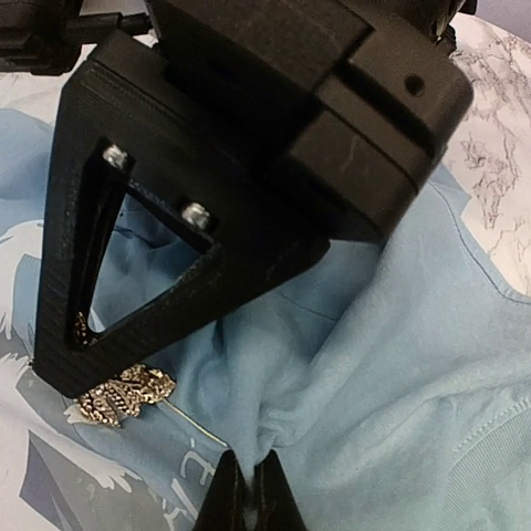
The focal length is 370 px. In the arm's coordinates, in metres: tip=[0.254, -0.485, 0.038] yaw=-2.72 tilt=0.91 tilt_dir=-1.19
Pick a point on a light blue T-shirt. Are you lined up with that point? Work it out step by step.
Light blue T-shirt: pixel (418, 393)
Spot straight below the gripper: (247, 463)
Error right in the picture ~ 0.058 m
Error up in the picture ~ 0.019 m
Picture right, in the arm's axes = (cos(yaw), sin(yaw)) = (cos(-2.72), sin(-2.72)) = (-0.912, -0.409)
Picture up, in the arm's axes = (-sin(yaw), cos(yaw)) = (0.409, -0.912)
Move = error right * picture right + error up * picture up = 0.058 * (-0.912, -0.409) + 0.019 * (0.409, -0.912) = (-0.045, -0.041) m
Target = tip + move = (0.254, -0.485) + (-0.045, -0.041) = (0.209, -0.526) m
Length of the move = sqrt((-0.045)**2 + (-0.041)**2) = 0.061 m
Lined up (within 0.02 m)? 0.061 >= 0.02, so no
